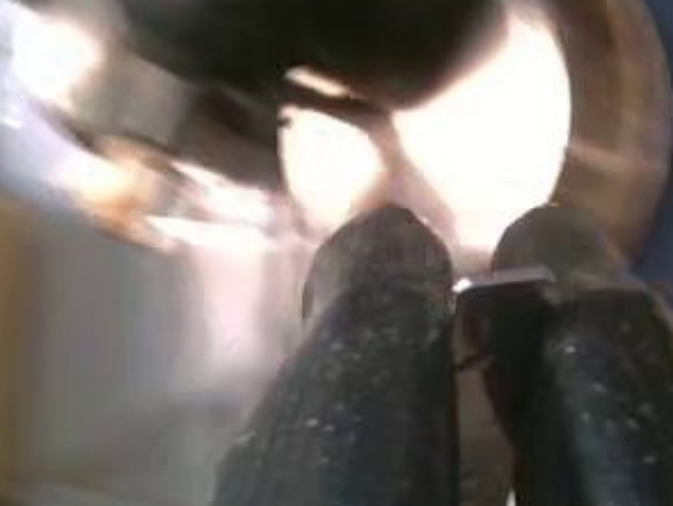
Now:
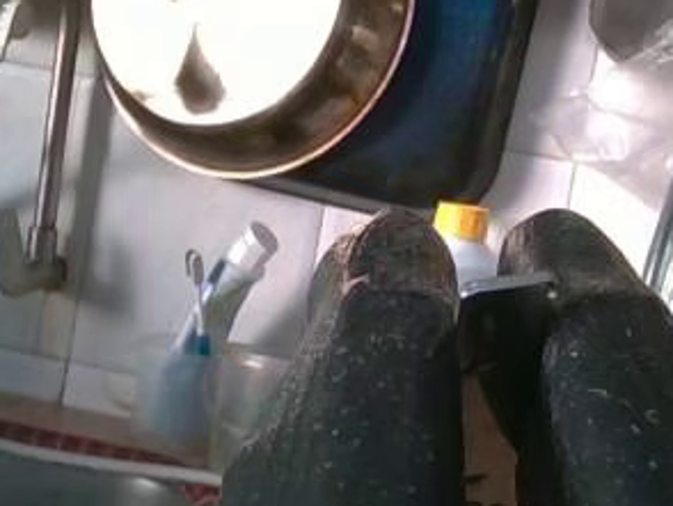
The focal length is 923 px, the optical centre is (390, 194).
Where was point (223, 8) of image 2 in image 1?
[426, 146]
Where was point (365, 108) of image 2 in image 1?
hidden
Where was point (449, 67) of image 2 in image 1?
out of view
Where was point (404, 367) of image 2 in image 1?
on the gripper
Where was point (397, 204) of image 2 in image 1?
hidden
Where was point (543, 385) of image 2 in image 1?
on the gripper
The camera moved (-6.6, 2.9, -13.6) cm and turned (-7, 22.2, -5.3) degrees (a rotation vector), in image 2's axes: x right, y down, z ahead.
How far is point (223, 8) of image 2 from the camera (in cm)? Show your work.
In image 1: (426, 146)
Lens distortion: small
Without the rotation = (426, 146) rotated by (7, -22.2, 5.3) degrees = (63, 10)
Parallax in x = 63 - 223 = -160 px
Pixels from centre = 63 - 390 = -327 px
Depth = (focal length * move right - pixels from centre * move ahead) / parallax = (923 * (-6.6) - (-327) * (-13.6)) / (-160) = (-6091.8 - 4447.2) / (-160) = -10539 / (-160) = 65.9 cm
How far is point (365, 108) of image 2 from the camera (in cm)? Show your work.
In image 1: hidden, so can't triangulate
Estimated depth ~ 66.8 cm
